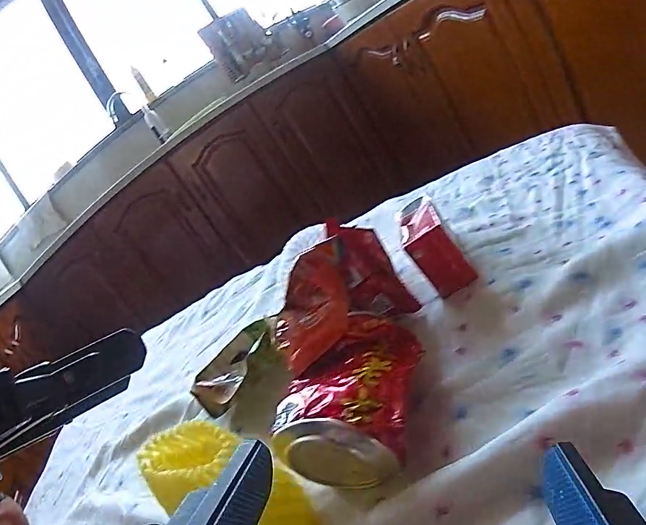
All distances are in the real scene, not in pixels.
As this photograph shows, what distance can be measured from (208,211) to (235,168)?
6.60 inches

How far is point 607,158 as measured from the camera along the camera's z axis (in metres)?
0.306

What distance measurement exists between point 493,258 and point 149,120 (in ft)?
5.578

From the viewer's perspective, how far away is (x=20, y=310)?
53.15 inches

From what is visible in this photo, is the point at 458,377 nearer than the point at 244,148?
Yes

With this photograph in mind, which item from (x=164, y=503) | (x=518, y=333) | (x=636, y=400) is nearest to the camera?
(x=636, y=400)

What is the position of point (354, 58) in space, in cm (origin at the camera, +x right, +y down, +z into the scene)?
(7.8, -67.4, 135.2)

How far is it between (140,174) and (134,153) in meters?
0.442

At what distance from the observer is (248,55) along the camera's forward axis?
168.5cm

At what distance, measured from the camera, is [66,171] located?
170.9 centimetres

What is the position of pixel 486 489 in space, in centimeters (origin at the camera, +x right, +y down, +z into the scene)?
(6.1, 8.6, 14.5)

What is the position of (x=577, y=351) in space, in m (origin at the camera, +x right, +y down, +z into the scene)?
(0.120, 0.040, 0.182)

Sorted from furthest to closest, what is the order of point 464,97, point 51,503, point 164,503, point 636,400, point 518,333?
point 464,97, point 51,503, point 518,333, point 164,503, point 636,400

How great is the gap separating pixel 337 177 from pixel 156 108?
85.8 centimetres

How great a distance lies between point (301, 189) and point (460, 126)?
24.23 inches

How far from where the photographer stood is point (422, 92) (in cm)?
116.5

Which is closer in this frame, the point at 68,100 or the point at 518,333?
the point at 518,333

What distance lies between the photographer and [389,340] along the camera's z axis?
0.228 meters

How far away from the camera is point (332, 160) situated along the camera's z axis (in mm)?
1541

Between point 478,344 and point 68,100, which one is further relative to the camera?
point 68,100

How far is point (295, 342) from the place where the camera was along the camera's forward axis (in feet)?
0.835

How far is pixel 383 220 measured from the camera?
0.455 m

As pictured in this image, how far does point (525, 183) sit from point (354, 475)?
0.948 feet
